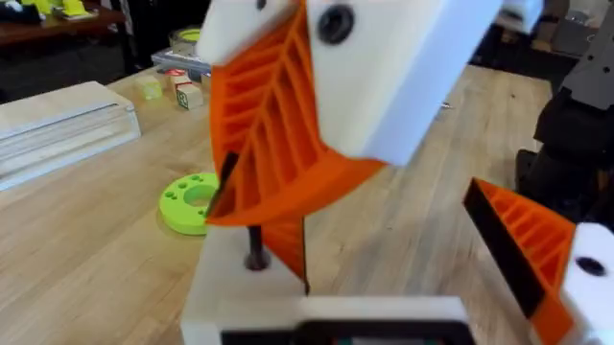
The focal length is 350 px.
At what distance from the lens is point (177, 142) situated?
1.673 feet

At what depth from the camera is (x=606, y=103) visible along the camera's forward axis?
334mm

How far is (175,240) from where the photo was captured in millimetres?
364

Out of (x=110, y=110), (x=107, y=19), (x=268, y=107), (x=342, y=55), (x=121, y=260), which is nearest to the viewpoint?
(x=342, y=55)

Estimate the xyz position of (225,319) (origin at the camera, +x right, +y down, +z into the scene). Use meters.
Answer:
(-0.020, 0.036, 0.088)

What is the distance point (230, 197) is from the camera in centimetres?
13.2

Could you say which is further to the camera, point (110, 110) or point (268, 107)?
point (110, 110)

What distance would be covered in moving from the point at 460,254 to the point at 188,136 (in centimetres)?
39.9

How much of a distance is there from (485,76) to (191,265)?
2.559ft

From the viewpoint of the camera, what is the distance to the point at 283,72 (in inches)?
4.79

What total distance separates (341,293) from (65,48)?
376.3cm

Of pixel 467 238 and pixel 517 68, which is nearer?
pixel 467 238

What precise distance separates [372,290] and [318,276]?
2.10 inches

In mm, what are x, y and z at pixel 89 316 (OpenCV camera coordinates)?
(-180, 118, 293)

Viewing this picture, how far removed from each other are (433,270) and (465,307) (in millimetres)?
44

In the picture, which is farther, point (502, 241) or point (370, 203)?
point (370, 203)

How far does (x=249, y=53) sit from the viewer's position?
0.14 m

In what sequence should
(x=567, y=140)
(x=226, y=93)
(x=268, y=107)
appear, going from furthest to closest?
(x=567, y=140) > (x=226, y=93) > (x=268, y=107)

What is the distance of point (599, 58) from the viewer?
0.33m

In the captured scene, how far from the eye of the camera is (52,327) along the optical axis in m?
0.28

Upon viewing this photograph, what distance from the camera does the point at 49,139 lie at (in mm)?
448

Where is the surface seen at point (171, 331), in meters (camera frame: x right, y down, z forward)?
(-0.110, 0.128, 0.288)

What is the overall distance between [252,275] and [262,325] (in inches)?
0.85
